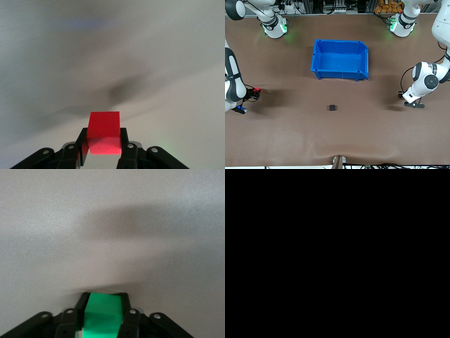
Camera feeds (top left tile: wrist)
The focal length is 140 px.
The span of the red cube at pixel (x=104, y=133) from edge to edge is 3.4 cm.
